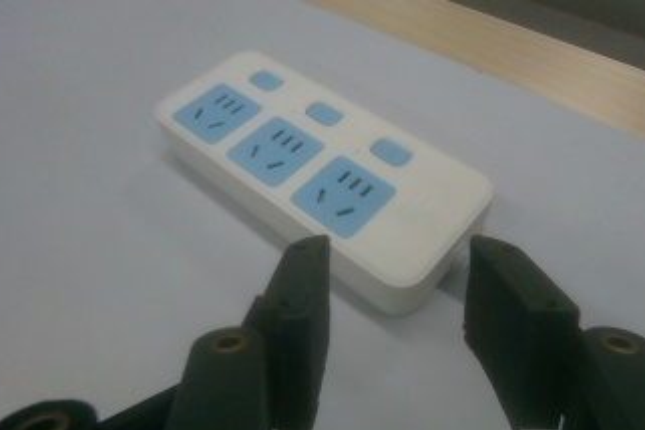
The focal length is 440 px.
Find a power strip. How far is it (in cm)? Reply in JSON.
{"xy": [334, 175], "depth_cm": 19.5}
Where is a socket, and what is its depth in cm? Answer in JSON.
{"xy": [278, 149], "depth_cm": 20.4}
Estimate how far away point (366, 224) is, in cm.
18.0
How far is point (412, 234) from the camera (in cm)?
17.8
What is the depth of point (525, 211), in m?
0.22
